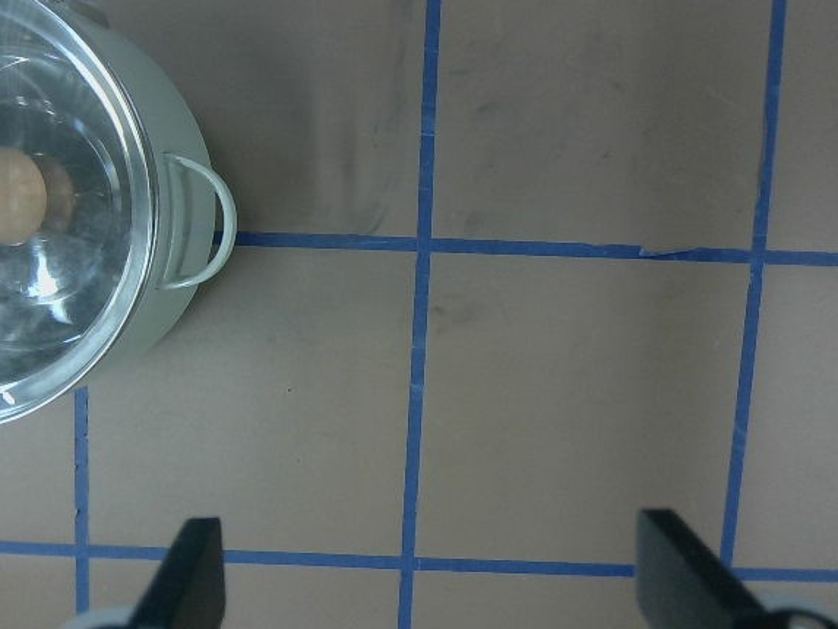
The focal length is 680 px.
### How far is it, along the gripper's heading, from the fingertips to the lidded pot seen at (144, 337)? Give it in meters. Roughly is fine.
0.23

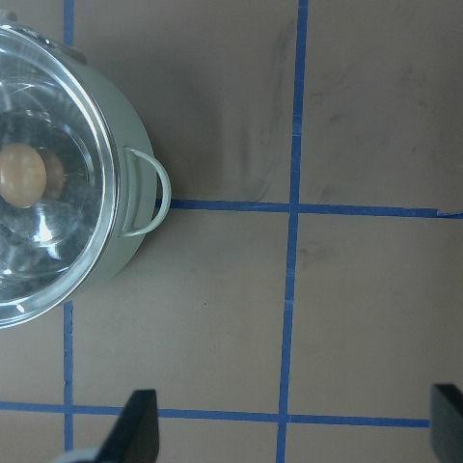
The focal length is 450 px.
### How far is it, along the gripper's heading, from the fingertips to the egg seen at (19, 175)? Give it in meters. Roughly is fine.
0.24

